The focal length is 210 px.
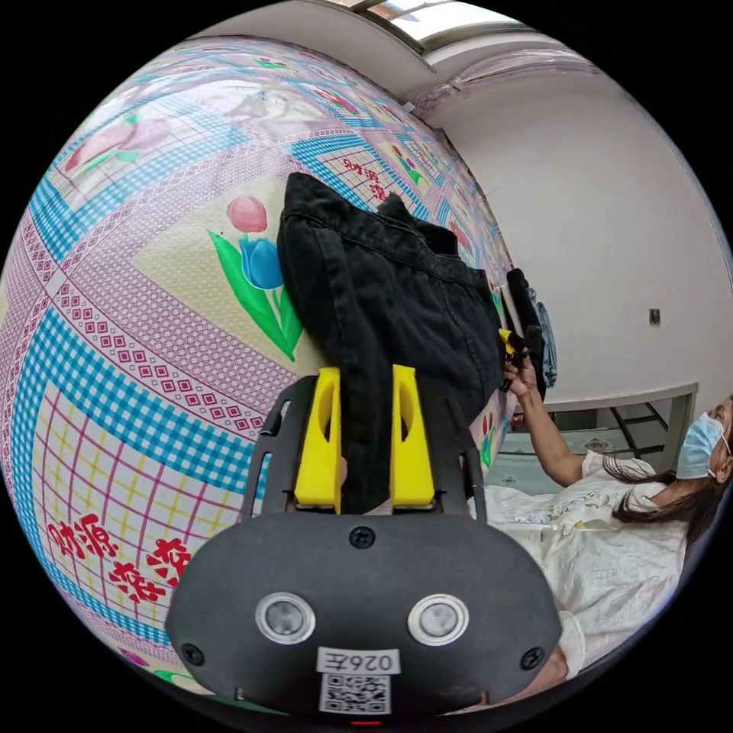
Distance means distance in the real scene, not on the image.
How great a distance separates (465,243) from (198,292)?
28.22 inches

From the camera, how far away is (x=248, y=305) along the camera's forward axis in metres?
0.16

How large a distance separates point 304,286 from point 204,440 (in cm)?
14.1

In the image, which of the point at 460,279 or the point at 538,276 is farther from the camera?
the point at 538,276

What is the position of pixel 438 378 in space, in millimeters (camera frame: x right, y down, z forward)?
(86, 5, 262)

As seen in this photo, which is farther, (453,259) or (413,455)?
(453,259)

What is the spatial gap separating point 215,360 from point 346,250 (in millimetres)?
157

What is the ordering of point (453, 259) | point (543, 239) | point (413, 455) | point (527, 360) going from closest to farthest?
point (413, 455) < point (453, 259) < point (527, 360) < point (543, 239)

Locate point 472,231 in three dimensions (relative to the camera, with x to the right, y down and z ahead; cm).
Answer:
(40.8, -56.8, 68.9)

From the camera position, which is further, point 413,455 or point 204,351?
point 204,351

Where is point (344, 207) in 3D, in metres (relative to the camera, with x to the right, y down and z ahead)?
(-0.026, -0.170, 0.179)

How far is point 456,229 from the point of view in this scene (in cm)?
55.8

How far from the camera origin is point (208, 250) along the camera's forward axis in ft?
0.43

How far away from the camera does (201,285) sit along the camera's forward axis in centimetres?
12.9

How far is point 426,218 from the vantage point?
1.345ft

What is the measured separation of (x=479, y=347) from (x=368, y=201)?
0.31 meters

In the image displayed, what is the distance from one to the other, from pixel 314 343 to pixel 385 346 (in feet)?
0.24

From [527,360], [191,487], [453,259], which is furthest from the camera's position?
[527,360]

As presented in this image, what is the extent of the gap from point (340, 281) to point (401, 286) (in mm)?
114

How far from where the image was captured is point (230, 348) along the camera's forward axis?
14.3 cm

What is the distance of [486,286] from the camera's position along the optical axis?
49.5 centimetres

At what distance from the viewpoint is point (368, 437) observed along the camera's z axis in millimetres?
177

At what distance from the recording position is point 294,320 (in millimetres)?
183
